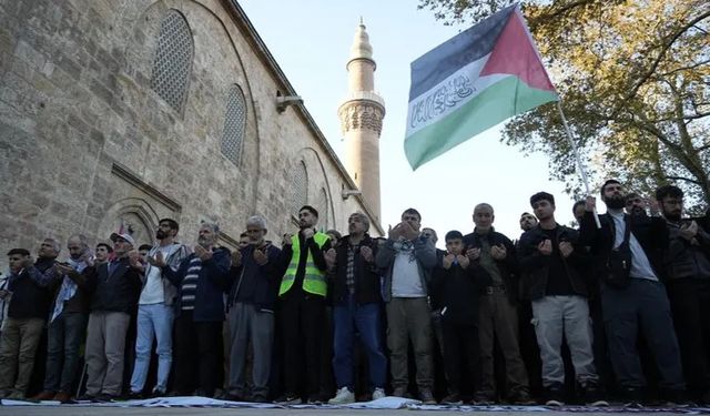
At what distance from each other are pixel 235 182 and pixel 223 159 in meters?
0.80

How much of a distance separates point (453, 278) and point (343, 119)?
28.0 m

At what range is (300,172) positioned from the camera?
19.2 meters

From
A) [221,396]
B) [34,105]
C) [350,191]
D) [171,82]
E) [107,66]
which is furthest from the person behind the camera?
[350,191]

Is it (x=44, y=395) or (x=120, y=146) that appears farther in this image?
(x=120, y=146)

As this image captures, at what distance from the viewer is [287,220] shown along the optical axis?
17.0 m

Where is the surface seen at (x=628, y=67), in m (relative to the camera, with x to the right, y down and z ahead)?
(5.62, -2.90, 10.69)

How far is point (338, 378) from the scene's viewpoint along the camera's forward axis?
4.65 m

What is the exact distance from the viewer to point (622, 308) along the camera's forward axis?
13.1 ft

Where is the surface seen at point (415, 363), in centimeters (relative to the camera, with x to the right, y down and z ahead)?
(56, 145, 485)

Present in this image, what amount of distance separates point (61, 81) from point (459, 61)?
6320 mm

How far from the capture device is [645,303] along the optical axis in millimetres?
3943

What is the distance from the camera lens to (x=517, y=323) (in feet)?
15.1

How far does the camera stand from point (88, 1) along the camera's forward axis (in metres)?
8.71

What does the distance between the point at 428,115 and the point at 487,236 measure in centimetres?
131

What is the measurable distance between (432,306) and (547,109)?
7.87 m

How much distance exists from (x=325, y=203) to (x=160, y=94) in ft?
40.4

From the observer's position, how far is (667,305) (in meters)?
3.94

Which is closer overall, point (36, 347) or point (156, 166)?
point (36, 347)

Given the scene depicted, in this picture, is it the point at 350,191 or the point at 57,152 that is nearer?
the point at 57,152

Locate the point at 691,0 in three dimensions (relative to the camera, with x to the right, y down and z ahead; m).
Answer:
(6.99, -4.31, 10.79)

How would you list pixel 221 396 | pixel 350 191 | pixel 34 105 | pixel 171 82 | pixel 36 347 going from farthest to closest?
pixel 350 191, pixel 171 82, pixel 34 105, pixel 36 347, pixel 221 396

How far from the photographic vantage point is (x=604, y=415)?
2.66 metres
